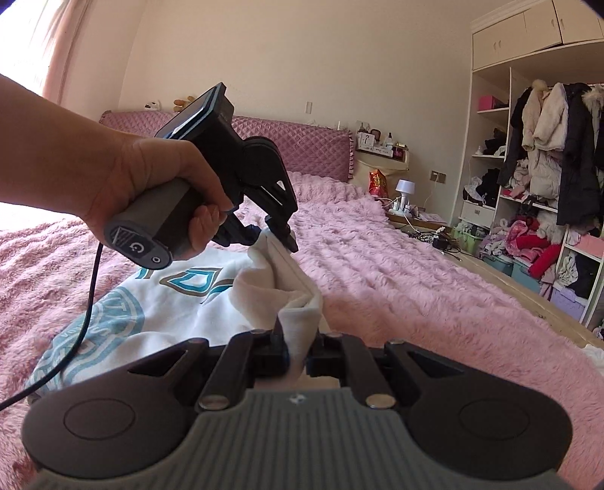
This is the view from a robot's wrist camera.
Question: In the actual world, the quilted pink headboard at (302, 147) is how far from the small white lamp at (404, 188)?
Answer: 80.7 centimetres

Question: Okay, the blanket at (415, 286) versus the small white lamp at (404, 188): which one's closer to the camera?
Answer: the blanket

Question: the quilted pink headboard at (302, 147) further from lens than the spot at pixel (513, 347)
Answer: yes

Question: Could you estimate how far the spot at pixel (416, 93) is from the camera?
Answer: 204.9 centimetres

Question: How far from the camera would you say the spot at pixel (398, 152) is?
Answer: 203.8 centimetres

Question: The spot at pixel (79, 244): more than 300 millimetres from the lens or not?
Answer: yes

